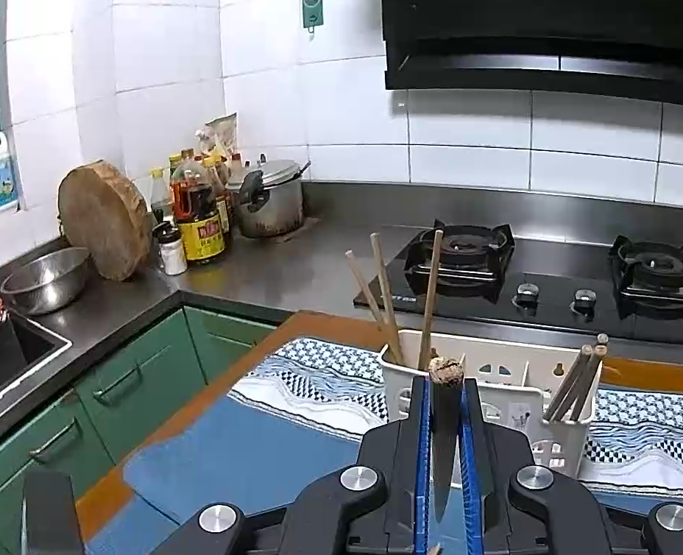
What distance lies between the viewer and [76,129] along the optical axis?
1.192 metres

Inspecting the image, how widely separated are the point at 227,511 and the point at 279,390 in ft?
1.796

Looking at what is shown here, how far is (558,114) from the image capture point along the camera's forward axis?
3.128 ft

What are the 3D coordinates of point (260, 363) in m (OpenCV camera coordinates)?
(-0.124, 0.127, 0.665)

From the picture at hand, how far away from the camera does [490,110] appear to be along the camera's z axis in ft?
3.398

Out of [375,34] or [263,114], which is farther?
[263,114]

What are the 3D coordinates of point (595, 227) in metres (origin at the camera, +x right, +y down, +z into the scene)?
(0.622, -0.126, 0.992)

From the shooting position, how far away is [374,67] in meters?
1.134

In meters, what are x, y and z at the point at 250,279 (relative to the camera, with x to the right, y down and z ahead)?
(-0.211, 0.004, 1.036)

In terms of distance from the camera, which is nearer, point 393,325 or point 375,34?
point 393,325

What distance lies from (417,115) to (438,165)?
14.8 centimetres

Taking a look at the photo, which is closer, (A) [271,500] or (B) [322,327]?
(A) [271,500]

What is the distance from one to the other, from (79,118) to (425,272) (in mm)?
1139

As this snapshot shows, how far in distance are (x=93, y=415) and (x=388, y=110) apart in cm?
103.6

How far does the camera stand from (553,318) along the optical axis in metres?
0.724

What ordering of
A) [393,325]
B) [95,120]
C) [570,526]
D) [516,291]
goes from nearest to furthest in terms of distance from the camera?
[570,526] < [393,325] < [516,291] < [95,120]

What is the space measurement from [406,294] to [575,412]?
0.556m

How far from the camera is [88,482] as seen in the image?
0.789 metres

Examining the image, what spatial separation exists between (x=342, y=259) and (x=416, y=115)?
0.433m

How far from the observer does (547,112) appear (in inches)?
38.09

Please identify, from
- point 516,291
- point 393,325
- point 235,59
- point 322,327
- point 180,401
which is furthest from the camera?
point 235,59

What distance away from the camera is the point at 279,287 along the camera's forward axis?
982 millimetres

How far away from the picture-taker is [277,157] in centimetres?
139.7
